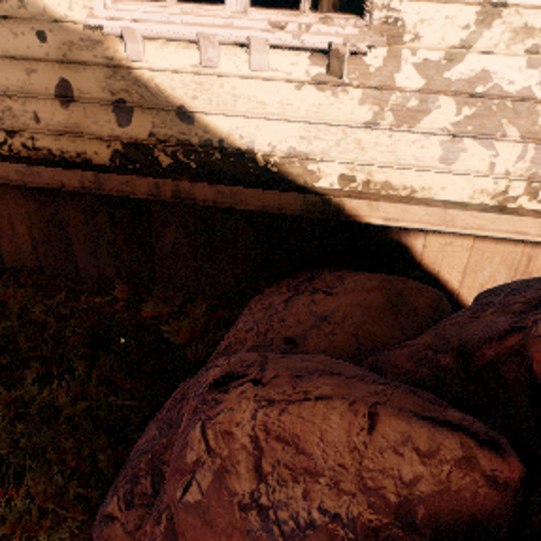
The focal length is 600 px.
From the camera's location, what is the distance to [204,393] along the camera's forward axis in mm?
1939

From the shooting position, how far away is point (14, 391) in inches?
136

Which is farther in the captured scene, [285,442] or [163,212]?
[163,212]

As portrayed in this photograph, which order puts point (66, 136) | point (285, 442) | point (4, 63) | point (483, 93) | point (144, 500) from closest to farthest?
1. point (285, 442)
2. point (144, 500)
3. point (483, 93)
4. point (4, 63)
5. point (66, 136)

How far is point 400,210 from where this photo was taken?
3338 mm

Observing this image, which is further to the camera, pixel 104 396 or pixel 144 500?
pixel 104 396

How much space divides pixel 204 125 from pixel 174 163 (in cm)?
31

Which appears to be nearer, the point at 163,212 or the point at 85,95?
the point at 85,95

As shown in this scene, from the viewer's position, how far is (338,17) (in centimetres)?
293

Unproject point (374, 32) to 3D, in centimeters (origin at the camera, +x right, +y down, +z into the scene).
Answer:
(49, -113, 287)

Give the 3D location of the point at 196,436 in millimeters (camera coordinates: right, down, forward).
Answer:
(-211, 471, 1717)

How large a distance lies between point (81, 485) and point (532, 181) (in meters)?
2.82

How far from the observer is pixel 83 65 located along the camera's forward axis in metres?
3.22

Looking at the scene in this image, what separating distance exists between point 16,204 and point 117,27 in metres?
1.55

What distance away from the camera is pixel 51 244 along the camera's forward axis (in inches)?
162

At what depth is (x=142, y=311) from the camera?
4051 millimetres

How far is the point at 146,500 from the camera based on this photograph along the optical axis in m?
2.46

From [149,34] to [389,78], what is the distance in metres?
1.22

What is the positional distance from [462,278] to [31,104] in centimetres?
278

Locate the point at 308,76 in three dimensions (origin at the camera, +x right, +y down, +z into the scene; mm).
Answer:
(188, -992, 3071)

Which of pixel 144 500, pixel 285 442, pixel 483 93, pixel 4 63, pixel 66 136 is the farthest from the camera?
pixel 66 136

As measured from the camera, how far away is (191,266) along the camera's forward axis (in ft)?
13.3

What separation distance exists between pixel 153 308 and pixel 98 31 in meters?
1.80
